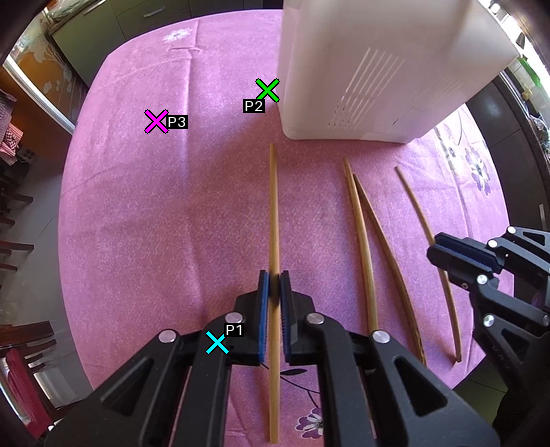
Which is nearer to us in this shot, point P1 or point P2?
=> Point P1
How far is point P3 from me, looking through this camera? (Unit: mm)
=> 153 millimetres
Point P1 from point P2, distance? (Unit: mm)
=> 194 millimetres
